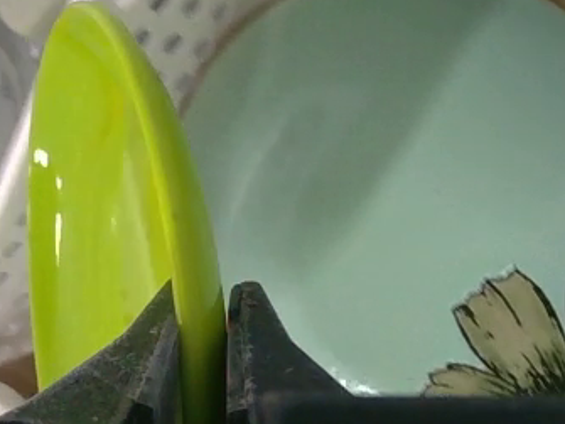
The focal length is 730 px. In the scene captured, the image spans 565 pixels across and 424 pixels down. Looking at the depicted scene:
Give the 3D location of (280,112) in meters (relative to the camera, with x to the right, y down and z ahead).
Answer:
(-0.001, -0.034, 0.252)

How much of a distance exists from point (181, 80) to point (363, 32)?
75 millimetres

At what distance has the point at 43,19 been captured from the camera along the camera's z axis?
266 mm

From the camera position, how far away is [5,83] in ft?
1.147

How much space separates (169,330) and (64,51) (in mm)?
121

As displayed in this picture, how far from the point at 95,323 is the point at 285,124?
0.301 ft

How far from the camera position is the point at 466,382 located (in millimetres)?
229

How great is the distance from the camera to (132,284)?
0.674 feet

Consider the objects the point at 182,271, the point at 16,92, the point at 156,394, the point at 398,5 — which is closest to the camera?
the point at 156,394

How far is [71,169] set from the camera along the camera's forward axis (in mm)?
221

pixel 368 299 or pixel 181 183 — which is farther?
pixel 368 299

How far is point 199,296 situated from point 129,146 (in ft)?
0.302

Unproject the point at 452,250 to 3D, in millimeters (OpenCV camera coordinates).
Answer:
(51, 12, 227)

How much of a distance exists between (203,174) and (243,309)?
16.0 centimetres

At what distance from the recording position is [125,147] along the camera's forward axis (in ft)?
0.656

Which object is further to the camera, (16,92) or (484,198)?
(16,92)

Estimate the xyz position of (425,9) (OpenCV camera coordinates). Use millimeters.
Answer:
(41, -59, 216)

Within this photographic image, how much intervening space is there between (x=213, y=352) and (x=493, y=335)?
0.429 ft

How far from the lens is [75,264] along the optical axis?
0.752 ft

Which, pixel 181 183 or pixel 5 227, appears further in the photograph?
pixel 5 227

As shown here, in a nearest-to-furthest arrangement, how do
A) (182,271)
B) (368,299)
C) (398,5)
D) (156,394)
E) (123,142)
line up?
(156,394) < (182,271) < (123,142) < (398,5) < (368,299)

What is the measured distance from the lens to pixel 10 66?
354 mm

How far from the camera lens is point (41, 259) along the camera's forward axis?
23.5 cm
